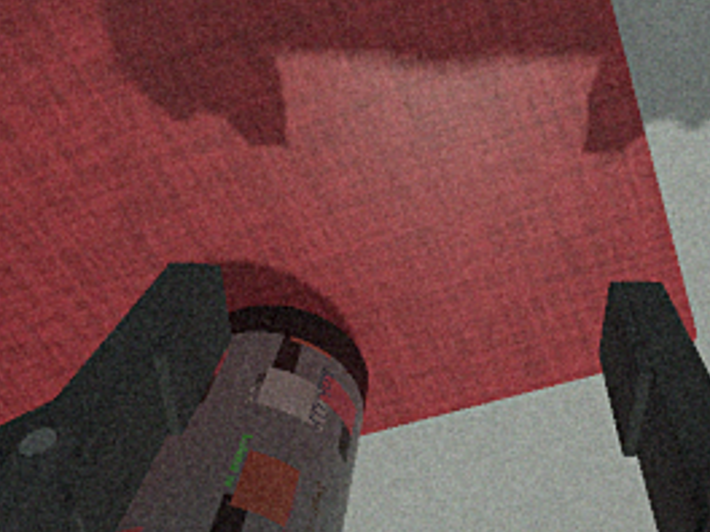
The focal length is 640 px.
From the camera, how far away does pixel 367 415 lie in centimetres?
26.4

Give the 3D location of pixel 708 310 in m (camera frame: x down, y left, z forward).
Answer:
(0.016, -0.126, 0.217)

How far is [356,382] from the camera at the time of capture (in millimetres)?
235

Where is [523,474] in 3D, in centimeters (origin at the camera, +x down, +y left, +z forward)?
(8.5, -7.1, 27.4)

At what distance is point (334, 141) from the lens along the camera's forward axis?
0.200m

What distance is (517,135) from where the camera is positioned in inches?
7.47

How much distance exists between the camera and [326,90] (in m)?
0.191

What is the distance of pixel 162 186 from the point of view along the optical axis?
219 mm

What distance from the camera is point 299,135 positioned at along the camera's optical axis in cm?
20.1

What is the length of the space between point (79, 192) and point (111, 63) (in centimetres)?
4.8

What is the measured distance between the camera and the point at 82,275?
0.800 feet
